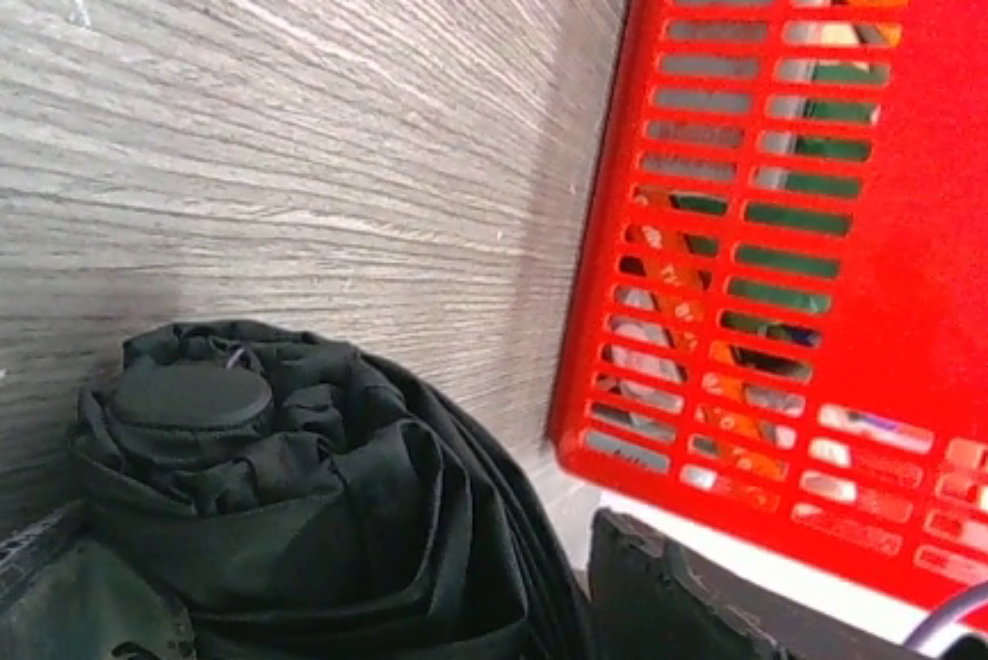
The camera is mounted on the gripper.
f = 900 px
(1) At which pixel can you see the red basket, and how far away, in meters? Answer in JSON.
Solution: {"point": [868, 208], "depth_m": 0.36}
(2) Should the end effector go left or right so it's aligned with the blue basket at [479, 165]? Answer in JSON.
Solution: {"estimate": null}
